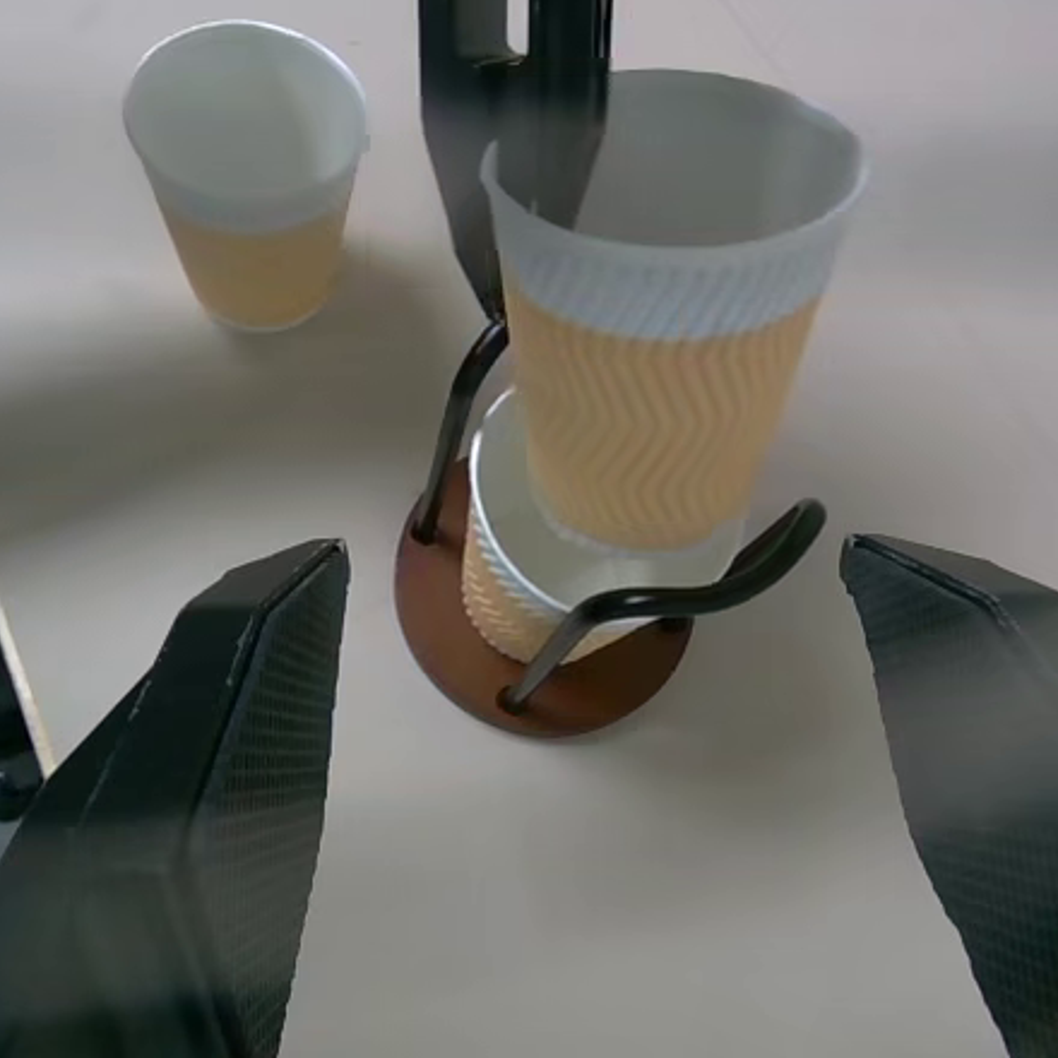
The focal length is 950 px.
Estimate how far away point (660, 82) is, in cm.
18.3
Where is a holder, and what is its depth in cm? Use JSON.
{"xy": [436, 631], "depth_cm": 31.6}
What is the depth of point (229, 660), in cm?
7.1
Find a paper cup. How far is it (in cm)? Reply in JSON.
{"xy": [660, 318], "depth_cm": 16.6}
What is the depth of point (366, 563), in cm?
32.6
